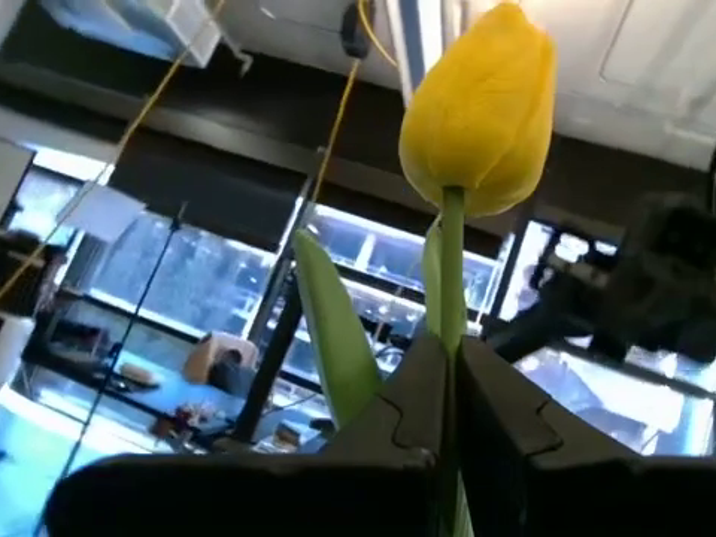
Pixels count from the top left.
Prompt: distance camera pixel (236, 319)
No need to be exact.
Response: 357 centimeters

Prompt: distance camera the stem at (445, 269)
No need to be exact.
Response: 10 centimeters

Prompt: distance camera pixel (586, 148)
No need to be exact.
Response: 324 centimeters

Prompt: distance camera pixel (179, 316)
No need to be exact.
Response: 361 centimeters

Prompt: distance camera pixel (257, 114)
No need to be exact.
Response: 367 centimeters

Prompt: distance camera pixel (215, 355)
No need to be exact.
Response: 326 centimeters

